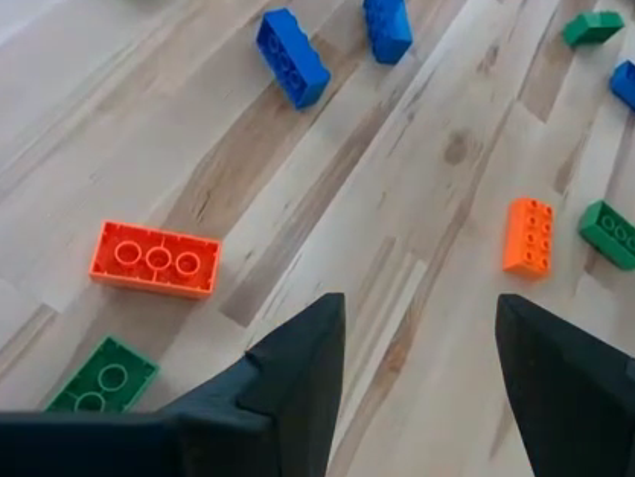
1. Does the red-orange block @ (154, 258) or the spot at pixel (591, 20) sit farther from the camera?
The spot at pixel (591, 20)
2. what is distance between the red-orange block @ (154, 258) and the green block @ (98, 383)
~2.8 inches
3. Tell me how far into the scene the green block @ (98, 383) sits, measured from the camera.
~10.6 inches
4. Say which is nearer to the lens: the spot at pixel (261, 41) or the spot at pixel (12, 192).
The spot at pixel (12, 192)
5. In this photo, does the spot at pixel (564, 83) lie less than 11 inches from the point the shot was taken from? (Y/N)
N
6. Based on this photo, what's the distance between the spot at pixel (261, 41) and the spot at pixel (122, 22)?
~3.7 inches
